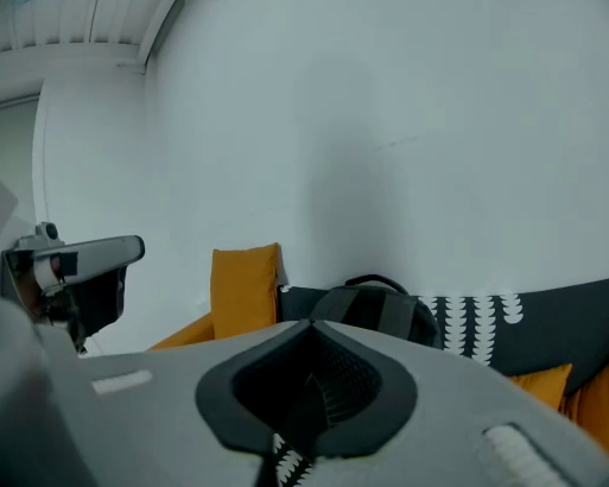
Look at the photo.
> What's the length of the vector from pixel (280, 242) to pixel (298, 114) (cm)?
Approximately 40.4 centimeters.
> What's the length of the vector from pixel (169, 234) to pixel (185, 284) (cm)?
Approximately 44.5 centimeters.
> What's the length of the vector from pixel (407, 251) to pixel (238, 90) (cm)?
Approximately 76.7 centimeters.
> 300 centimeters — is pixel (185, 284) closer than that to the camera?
Yes.
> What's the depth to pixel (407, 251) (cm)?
Approximately 38.3 centimeters.
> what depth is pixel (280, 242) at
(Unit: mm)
Approximately 616 millimeters.
